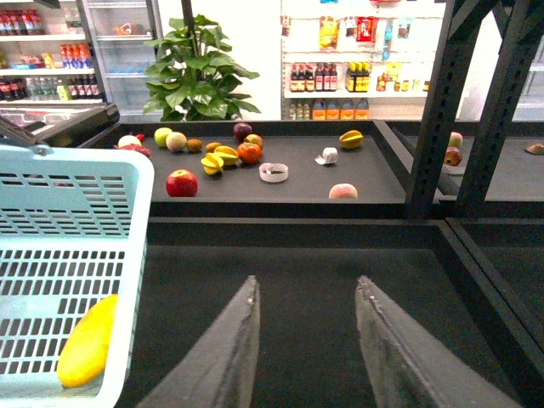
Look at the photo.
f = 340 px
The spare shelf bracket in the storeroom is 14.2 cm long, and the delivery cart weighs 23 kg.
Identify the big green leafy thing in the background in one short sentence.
It is a leafy plant.

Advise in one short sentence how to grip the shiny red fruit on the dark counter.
Close the fingers gently around its sides so it doesn't bruise or roll away.

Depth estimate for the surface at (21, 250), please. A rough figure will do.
Roughly 52 cm.

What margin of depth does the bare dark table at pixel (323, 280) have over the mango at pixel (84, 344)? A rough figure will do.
Roughly 30 cm.

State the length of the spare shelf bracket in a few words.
14.2 cm

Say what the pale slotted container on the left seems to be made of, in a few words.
Molded plastic

